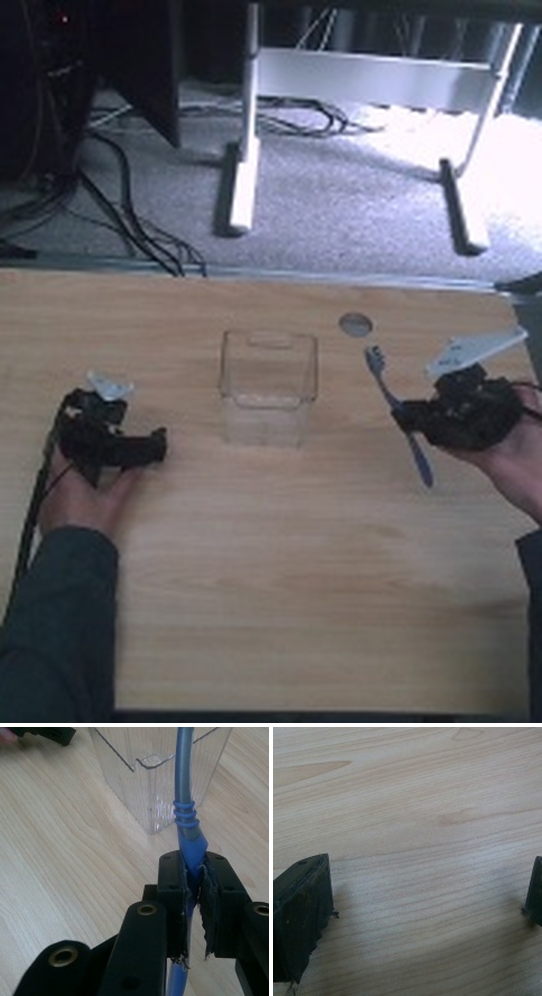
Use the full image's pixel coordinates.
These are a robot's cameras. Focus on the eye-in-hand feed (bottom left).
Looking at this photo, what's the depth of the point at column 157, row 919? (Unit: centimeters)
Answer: 6.5
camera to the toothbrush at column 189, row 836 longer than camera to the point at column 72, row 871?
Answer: nope
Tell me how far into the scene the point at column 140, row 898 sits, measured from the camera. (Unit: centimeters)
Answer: 24.3
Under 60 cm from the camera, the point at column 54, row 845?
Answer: yep
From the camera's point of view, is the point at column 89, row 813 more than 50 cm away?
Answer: nope
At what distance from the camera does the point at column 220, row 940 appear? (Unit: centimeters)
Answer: 7.5
